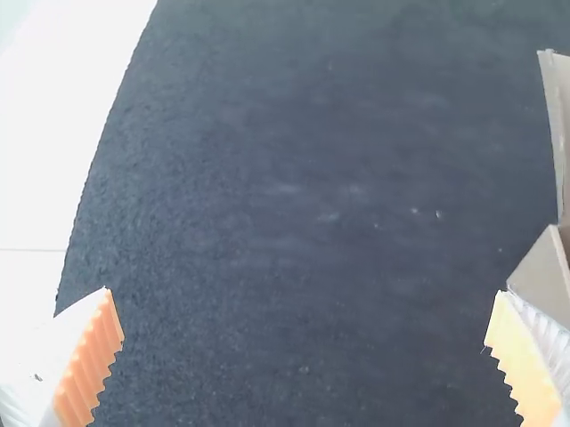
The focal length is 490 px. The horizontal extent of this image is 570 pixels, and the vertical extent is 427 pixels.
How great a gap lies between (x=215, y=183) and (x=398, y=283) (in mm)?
169

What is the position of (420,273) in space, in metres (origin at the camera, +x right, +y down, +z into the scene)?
(0.085, 0.038, 0.360)

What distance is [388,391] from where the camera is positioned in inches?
12.28

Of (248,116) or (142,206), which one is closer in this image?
(142,206)

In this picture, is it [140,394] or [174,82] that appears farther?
[174,82]

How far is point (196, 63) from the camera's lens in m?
0.489

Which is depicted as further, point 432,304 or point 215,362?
point 432,304

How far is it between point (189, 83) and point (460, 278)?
0.321 metres

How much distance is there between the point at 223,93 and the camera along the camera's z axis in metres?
0.462

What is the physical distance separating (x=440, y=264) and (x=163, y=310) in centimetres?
21.0

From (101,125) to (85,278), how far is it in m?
0.174

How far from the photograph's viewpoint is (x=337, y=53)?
49.8 cm

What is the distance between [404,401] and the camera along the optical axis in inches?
12.12

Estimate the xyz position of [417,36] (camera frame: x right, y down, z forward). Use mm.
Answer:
(128, -217, 523)

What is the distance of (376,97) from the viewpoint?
0.461 m

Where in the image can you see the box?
[557,241]

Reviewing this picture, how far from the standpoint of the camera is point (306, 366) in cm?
32.1

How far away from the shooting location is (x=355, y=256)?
1.205 feet
